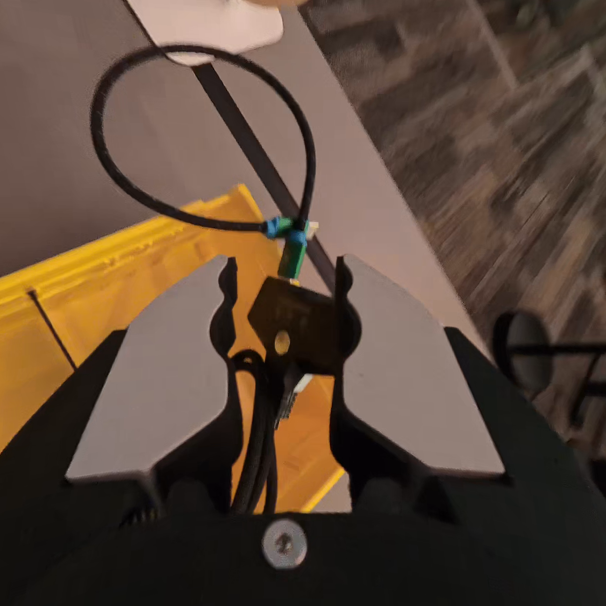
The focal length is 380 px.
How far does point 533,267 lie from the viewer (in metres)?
2.039

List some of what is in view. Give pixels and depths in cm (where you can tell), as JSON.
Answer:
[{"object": "green plug", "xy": [290, 255], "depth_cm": 20.7}, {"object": "black cable", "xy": [200, 143]}]

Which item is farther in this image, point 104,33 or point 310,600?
point 104,33

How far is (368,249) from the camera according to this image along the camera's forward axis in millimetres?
456

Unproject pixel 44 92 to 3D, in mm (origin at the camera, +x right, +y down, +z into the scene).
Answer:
(-208, -171, 285)

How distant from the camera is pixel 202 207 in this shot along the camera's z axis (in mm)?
248

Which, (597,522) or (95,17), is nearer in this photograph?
(597,522)

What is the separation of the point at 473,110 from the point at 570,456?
2.311 metres

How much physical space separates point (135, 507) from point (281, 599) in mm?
28

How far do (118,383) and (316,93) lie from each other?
0.453 m

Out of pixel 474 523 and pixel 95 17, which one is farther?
pixel 95 17

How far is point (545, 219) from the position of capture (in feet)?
7.181

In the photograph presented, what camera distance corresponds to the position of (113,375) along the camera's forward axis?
0.081 metres

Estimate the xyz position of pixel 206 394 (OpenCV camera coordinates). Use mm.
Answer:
(-20, 18, 77)

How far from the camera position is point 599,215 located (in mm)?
2589

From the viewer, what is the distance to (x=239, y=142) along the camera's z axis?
375mm

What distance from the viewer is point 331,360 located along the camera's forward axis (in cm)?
13.8

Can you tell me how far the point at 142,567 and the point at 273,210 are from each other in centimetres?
36.4
